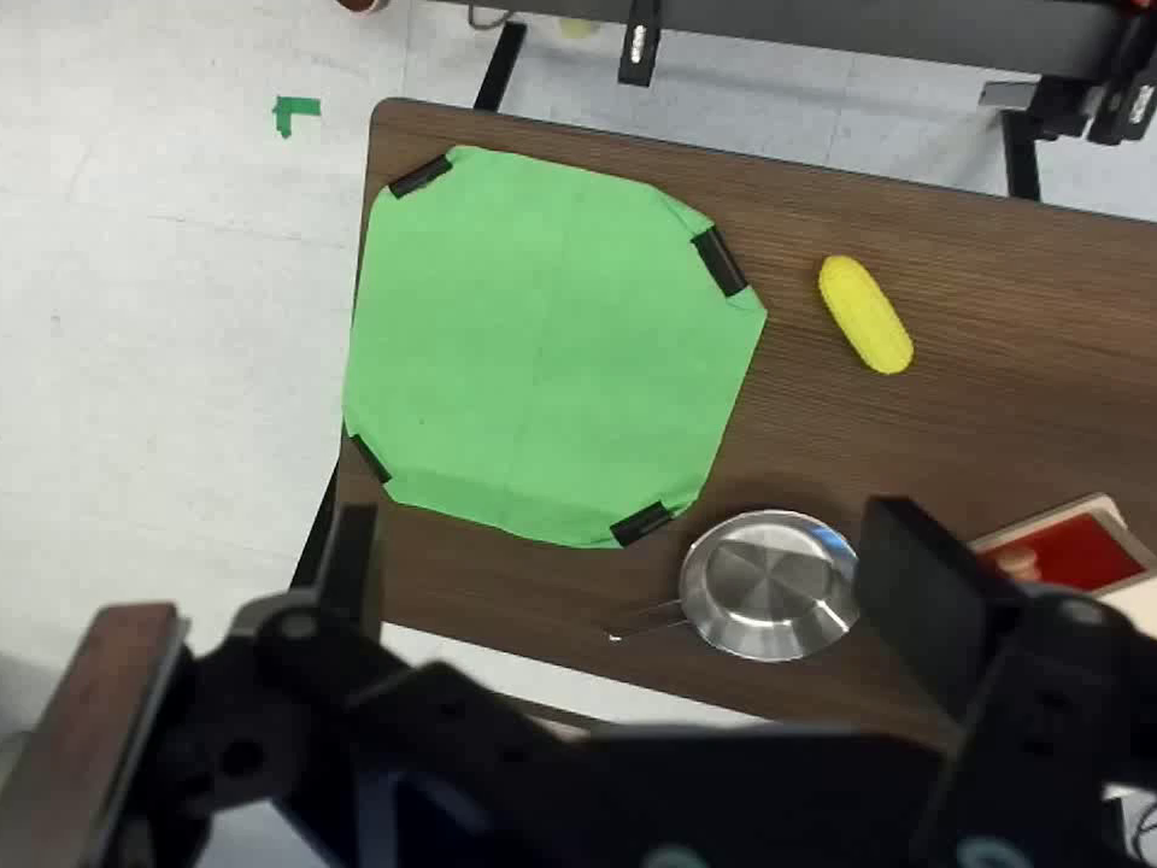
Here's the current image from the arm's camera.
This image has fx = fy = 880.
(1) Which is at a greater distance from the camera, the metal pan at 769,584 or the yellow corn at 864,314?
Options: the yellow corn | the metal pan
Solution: the metal pan
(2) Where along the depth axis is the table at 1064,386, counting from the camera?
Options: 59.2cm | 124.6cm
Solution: 59.2cm
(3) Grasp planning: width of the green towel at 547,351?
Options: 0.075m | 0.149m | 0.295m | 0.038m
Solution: 0.295m
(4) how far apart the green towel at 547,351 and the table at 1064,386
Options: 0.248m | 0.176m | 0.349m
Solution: 0.349m
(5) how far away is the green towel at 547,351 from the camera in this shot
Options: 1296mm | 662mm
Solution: 662mm
